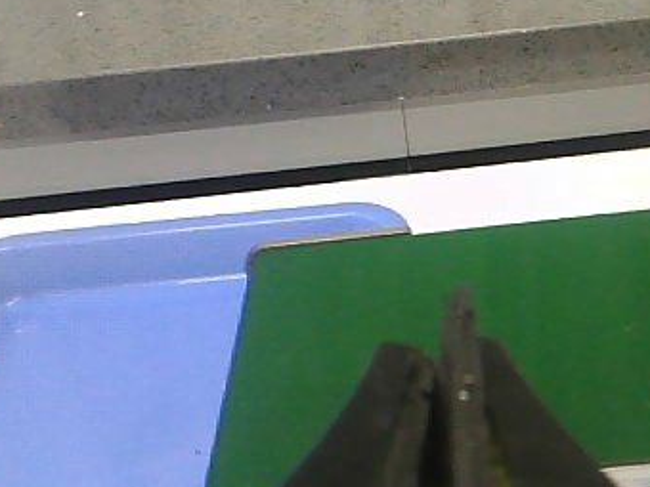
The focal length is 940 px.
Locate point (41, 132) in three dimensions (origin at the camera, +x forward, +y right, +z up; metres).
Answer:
(0.632, -0.181, 0.072)

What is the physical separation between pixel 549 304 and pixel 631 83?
0.26 metres

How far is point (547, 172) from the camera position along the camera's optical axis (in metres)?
0.61

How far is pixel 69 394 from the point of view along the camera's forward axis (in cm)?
50.0

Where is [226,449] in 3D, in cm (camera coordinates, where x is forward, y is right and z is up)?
(36.0, -3.5, -7.6)

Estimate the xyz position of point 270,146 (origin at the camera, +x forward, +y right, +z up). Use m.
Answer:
(0.635, -0.036, 0.065)

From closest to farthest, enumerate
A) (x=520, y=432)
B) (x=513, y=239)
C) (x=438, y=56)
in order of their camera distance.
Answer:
1. (x=520, y=432)
2. (x=513, y=239)
3. (x=438, y=56)

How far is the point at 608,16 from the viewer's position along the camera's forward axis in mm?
573

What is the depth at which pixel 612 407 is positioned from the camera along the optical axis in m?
0.34

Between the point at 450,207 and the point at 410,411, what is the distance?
0.51 meters

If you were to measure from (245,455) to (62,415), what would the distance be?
16.5 cm

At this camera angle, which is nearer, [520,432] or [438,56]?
[520,432]

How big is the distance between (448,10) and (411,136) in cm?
8.8

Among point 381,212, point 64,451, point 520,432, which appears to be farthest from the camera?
point 381,212

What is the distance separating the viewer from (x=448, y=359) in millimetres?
109

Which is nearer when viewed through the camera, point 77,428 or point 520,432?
point 520,432

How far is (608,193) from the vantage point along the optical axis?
57.8 cm

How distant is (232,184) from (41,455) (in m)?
0.24

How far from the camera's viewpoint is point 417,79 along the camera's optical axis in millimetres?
599

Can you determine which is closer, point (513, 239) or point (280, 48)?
point (513, 239)

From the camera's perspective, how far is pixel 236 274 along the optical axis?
561 mm

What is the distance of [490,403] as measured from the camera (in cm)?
9.5

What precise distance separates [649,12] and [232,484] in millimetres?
398
